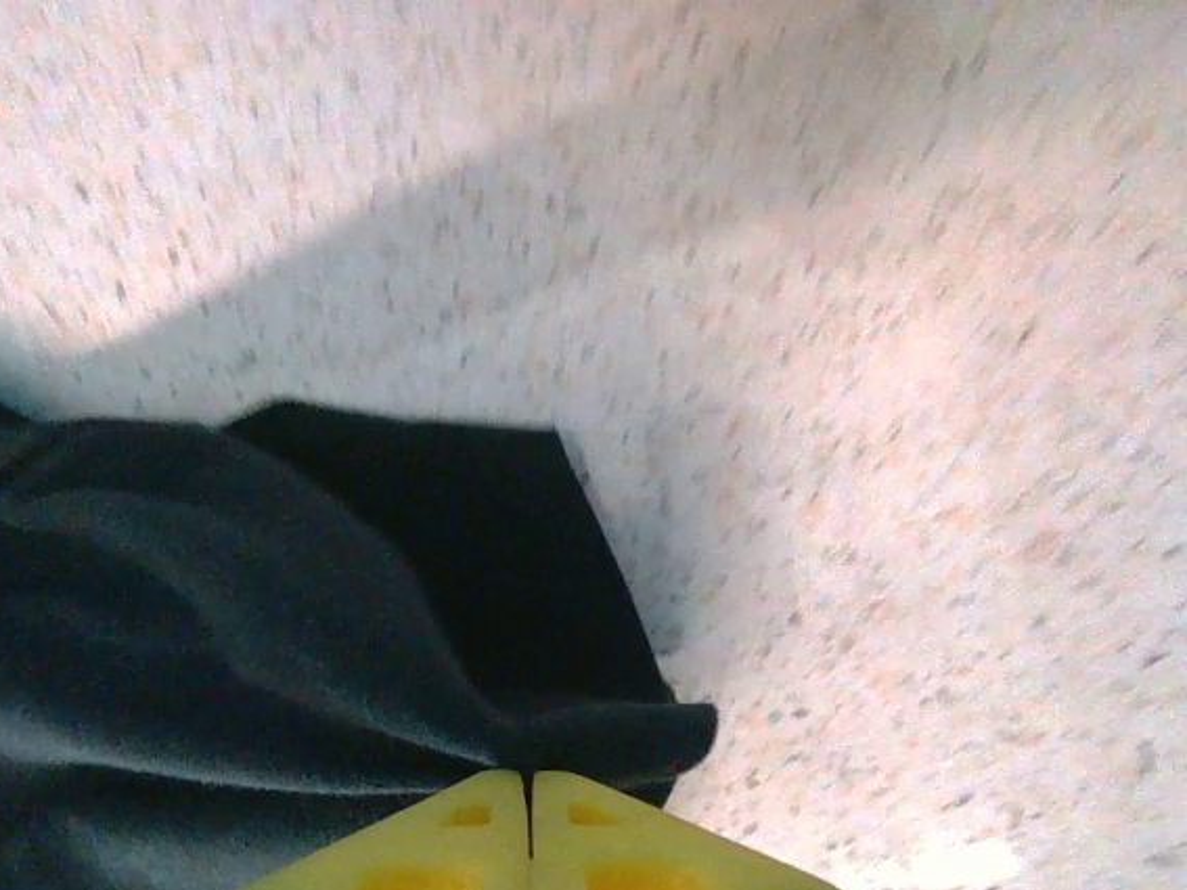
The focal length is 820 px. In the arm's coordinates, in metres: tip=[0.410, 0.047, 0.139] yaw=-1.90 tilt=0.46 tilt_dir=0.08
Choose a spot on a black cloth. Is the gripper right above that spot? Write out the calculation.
Black cloth: pixel (162, 654)
Spot straight below the gripper: (624, 624)
Gap right in the picture ~ -0.109 m
Gap up in the picture ~ -0.003 m
Picture right, in the arm's axes = (cos(yaw), sin(yaw)) = (cos(-1.90), sin(-1.90)) = (-0.323, -0.946)
Picture up, in the arm's axes = (-sin(yaw), cos(yaw)) = (0.946, -0.323)
Move = gap right * picture right + gap up * picture up = -0.109 * (-0.323, -0.946) + (-0.003) * (0.946, -0.323) = (0.032, 0.104) m
New position = tip + move = (0.410, 0.047) + (0.032, 0.104) = (0.442, 0.151) m
Length of the move = sqrt(0.032**2 + 0.104**2) = 0.109 m
Lined up (within 0.02 m)? 0.109 >= 0.02, so no
